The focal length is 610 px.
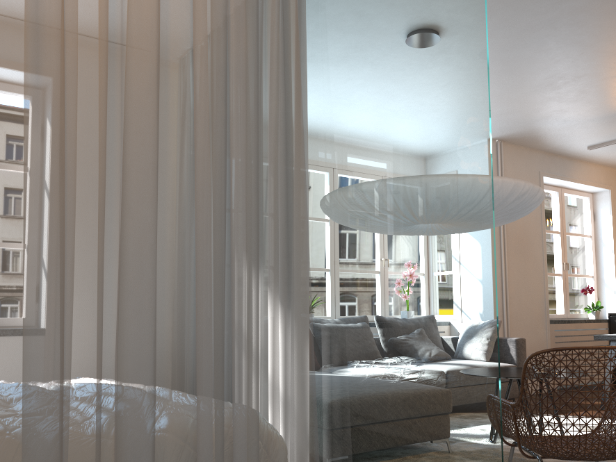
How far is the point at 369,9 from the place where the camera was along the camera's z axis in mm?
2928

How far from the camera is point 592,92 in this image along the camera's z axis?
5.37 m

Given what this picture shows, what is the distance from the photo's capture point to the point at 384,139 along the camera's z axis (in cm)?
276

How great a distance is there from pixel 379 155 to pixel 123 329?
1.66m

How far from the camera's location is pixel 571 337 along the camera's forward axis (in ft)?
23.4

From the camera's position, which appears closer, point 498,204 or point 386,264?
point 386,264

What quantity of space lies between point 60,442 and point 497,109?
5.28 meters

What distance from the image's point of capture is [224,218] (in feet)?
5.18

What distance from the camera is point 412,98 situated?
2.63m

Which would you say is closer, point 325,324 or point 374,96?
point 374,96

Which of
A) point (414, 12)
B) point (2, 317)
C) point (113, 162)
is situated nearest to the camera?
point (2, 317)

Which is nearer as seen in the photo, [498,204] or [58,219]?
[58,219]

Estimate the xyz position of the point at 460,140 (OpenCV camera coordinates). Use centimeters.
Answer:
(59, -35, 238)

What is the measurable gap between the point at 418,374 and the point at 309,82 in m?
1.68

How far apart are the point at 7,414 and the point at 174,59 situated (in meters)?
0.94

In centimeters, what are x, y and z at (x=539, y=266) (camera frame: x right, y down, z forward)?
(264, 41, 696)

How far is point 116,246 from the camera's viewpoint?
1.50 meters

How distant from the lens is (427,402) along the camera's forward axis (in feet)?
7.91

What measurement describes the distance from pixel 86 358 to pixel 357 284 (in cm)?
166

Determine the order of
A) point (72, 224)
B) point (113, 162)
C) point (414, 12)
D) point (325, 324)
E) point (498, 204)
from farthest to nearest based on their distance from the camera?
1. point (498, 204)
2. point (325, 324)
3. point (414, 12)
4. point (113, 162)
5. point (72, 224)

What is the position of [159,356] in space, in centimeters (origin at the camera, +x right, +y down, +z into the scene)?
(-37, 31, 151)

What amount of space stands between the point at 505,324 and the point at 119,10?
5.74 m

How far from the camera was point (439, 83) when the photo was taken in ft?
8.22
